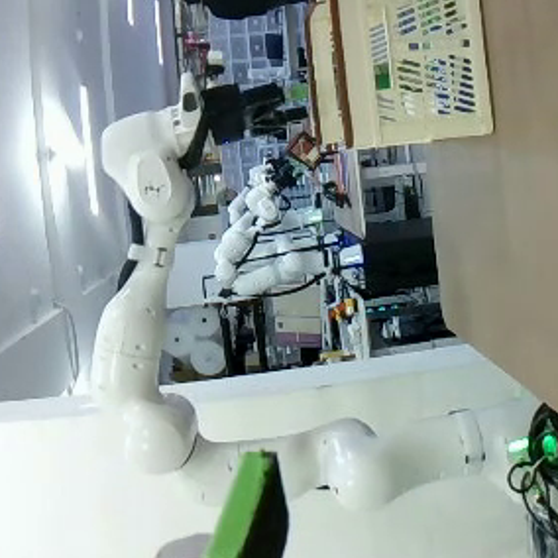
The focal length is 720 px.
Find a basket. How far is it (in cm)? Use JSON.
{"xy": [419, 55], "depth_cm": 86.0}
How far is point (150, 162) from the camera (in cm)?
101.6
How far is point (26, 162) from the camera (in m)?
3.30
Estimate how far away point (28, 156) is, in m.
3.34
